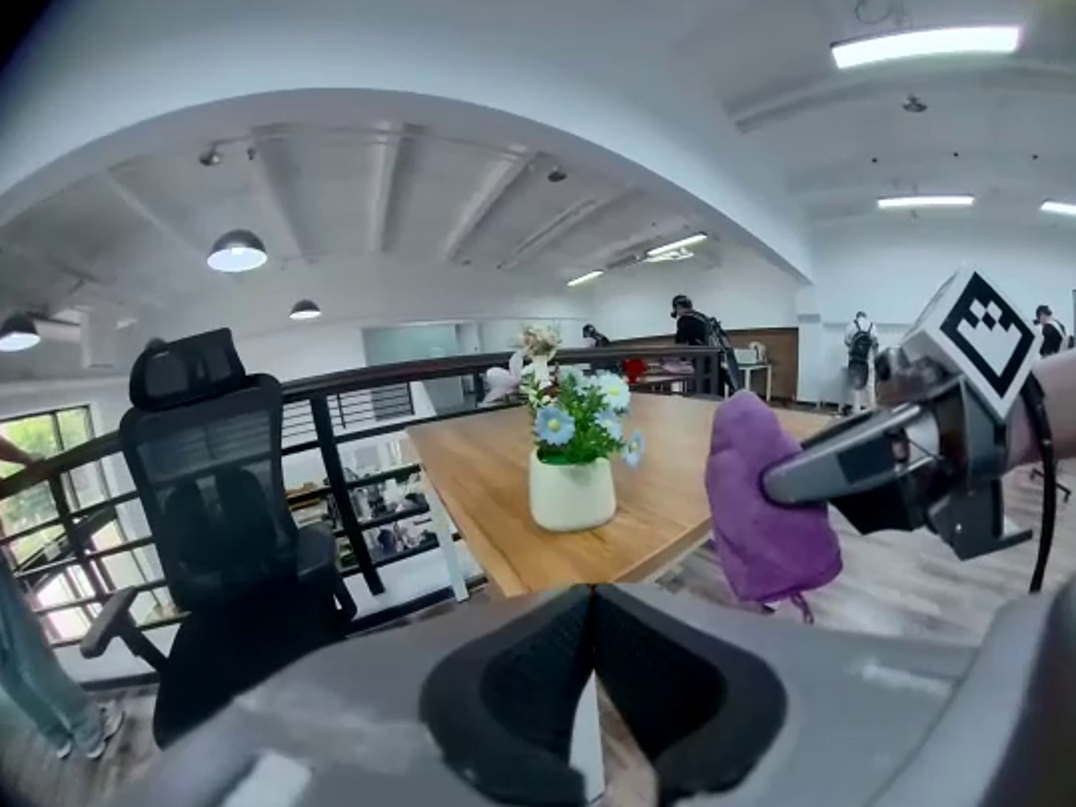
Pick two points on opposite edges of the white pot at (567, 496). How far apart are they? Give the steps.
Actual span ≈ 9.5 cm
Edges: (530, 491), (613, 491)
Span in the image = 613 − 530 = 83 px
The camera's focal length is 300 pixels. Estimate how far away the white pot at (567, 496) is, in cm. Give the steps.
Distance = focal length × actual span / span in the image = 300 × 9.5 / 83 = 34.3 cm
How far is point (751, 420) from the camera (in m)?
0.192
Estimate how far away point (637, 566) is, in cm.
26.7
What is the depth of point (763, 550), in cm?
17.7
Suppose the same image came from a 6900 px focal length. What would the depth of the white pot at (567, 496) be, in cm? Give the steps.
Distance = focal length × actual span / span in the image = 6900 × 9.5 / 83 = 789.8 cm
